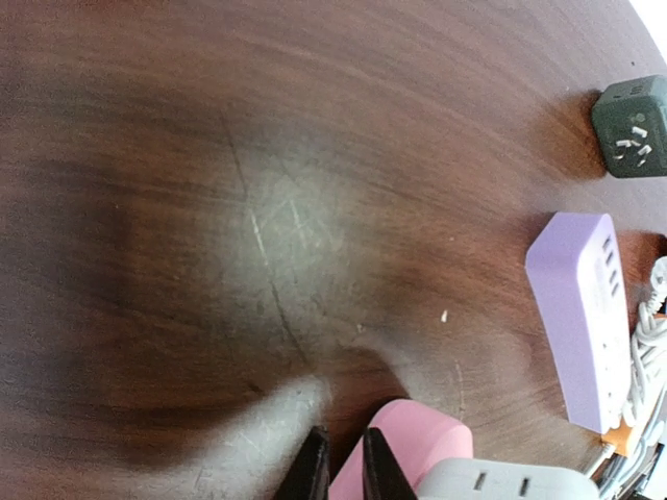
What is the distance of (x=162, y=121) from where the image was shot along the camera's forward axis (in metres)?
0.087

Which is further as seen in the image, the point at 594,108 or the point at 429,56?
the point at 594,108

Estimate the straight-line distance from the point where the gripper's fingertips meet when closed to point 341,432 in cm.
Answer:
3.0

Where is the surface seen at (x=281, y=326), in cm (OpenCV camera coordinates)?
(-1.9, 2.1, 10.8)

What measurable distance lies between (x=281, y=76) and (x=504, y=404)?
183 millimetres

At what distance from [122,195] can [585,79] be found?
10.92 inches

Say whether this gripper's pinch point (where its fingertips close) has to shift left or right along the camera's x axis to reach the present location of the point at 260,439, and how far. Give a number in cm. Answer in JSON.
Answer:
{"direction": "left", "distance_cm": 2.9}

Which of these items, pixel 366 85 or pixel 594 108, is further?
pixel 594 108

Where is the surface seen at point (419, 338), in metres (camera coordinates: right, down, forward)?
(0.030, 0.030, 0.132)

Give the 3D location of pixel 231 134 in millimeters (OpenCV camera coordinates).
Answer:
(-33, -37, 97)

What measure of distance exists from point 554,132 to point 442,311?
12.7cm

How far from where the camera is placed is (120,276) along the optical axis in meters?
0.086

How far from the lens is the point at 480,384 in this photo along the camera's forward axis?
15.1cm

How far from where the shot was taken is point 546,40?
163 millimetres

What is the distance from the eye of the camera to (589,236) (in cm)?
13.5

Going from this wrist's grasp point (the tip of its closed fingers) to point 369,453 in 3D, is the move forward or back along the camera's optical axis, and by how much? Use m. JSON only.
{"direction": "back", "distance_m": 0.017}

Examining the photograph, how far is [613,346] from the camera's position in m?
0.161

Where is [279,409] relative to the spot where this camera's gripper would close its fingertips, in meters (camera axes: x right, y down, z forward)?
(-0.022, -0.003, 0.017)

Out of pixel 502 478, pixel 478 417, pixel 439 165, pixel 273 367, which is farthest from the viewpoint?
pixel 478 417

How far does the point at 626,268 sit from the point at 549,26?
19.9cm

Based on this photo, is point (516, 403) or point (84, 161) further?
point (516, 403)

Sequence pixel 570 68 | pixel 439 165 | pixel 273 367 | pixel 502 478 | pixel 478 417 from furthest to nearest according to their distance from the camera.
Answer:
1. pixel 570 68
2. pixel 478 417
3. pixel 439 165
4. pixel 273 367
5. pixel 502 478

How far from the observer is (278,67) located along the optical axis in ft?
0.329

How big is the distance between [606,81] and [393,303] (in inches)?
10.36

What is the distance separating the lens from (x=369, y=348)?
123 mm

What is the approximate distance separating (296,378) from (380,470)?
0.050 m

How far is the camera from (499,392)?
0.159m
